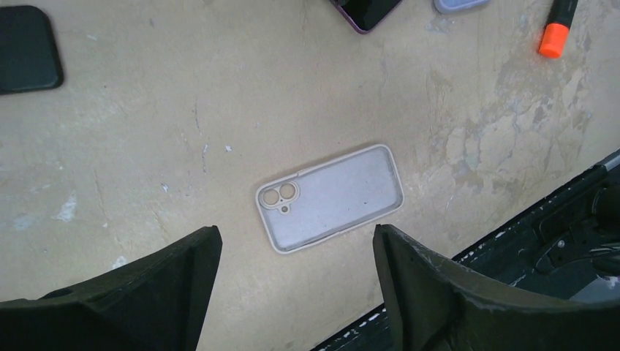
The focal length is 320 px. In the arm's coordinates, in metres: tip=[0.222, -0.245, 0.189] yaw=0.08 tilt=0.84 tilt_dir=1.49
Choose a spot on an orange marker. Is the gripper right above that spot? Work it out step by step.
Orange marker: at (556, 43)
Where the gripper would land: (275, 201)
Gap right in the picture ~ 0.326 m
Gap up in the picture ~ 0.184 m
Picture right, in the arm's axes = (cos(yaw), sin(yaw)) = (cos(0.08), sin(0.08)) = (0.997, 0.080)
Picture up, in the arm's axes = (-sin(yaw), cos(yaw)) = (-0.080, 0.997)
Move = gap right * picture right + gap up * picture up = 0.326 * (0.997, 0.080) + 0.184 * (-0.080, 0.997) = (0.310, 0.210) m
New position = tip + move = (0.222, -0.245) + (0.310, 0.210) = (0.532, -0.035) m
Distance to move = sqrt(0.310**2 + 0.210**2) = 0.374 m
Lined up (within 0.02 m)? 0.374 >= 0.02, so no
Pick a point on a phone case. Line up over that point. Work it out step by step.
Phone case: at (343, 193)
Where the gripper would land: (275, 201)
Gap right in the picture ~ 0.072 m
Gap up in the picture ~ 0.008 m
Picture right, in the arm's axes = (cos(yaw), sin(yaw)) = (cos(0.08), sin(0.08)) = (0.997, 0.080)
Picture up, in the arm's axes = (-sin(yaw), cos(yaw)) = (-0.080, 0.997)
Move = gap right * picture right + gap up * picture up = 0.072 * (0.997, 0.080) + 0.008 * (-0.080, 0.997) = (0.071, 0.014) m
New position = tip + move = (0.222, -0.245) + (0.071, 0.014) = (0.293, -0.231) m
Distance to move = sqrt(0.071**2 + 0.014**2) = 0.072 m
Lined up already (within 0.02 m)? 0.072 >= 0.02, so no
